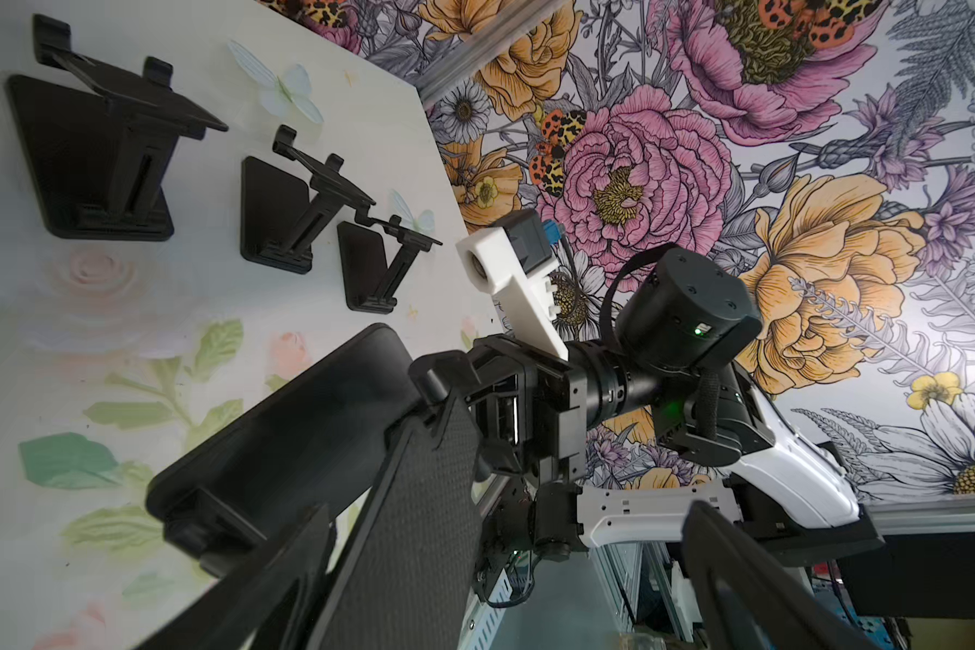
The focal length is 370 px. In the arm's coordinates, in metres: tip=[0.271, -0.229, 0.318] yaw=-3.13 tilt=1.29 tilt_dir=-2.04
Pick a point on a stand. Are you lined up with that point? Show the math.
Stand: pixel (96, 144)
Spot straight below the gripper: (97, 546)
Error right in the image ≈ -0.114 m
Error up in the image ≈ 0.258 m
Image right, in the arm's axes = (cos(yaw), sin(yaw)) = (cos(-3.13), sin(-3.13)) = (-1.000, -0.012)
Image up, in the arm's axes = (-sin(yaw), cos(yaw)) = (0.012, -1.000)
Move = error right × image right + error up × image up = -0.114 × (-1.000, -0.012) + 0.258 × (0.012, -1.000) = (0.117, -0.257) m
Target = tip + move = (0.271, -0.229) + (0.117, -0.257) = (0.388, -0.486) m
Length of the move = √(0.117² + (-0.257)²) = 0.282 m
Lined up (within 0.02 m)? 0.282 ≥ 0.02, so no
